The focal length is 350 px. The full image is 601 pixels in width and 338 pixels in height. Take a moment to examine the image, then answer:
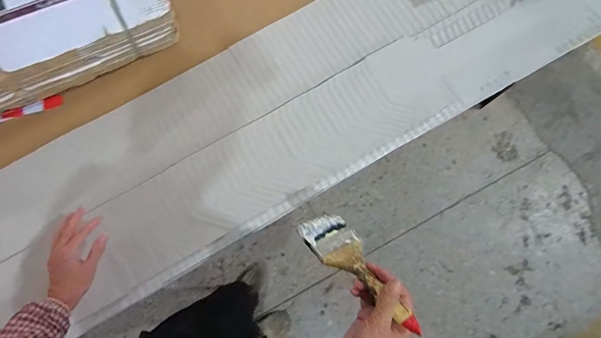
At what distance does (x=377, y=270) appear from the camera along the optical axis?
0.452 metres

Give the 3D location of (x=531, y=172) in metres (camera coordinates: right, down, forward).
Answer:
(0.942, 0.013, 1.477)

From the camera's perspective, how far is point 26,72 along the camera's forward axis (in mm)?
615

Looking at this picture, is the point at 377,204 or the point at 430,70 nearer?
the point at 430,70

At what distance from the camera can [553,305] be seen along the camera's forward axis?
1.344 meters

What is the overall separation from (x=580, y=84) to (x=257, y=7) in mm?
1427

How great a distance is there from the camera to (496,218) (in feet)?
4.640

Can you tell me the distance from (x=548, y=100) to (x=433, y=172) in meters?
0.574

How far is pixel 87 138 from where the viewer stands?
696 mm

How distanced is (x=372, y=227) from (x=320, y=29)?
88.2 centimetres

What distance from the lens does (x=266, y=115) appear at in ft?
2.286

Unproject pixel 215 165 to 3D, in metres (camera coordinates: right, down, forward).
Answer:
(-0.170, -0.007, 0.674)

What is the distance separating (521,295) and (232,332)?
1.144m

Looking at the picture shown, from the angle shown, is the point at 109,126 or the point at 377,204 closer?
the point at 109,126

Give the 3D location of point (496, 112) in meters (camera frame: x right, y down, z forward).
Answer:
(0.827, -0.242, 1.509)

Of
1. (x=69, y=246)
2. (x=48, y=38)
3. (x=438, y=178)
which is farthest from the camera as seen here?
(x=438, y=178)

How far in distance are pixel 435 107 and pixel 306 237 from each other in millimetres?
389

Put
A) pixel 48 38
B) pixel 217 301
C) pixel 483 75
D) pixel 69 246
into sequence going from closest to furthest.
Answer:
pixel 69 246 → pixel 48 38 → pixel 483 75 → pixel 217 301

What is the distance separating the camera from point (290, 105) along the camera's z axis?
700 mm

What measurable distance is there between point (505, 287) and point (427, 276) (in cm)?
28.8

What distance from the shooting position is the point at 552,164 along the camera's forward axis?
58.86 inches

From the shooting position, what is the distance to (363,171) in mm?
1433

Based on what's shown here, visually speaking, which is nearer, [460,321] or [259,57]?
[259,57]
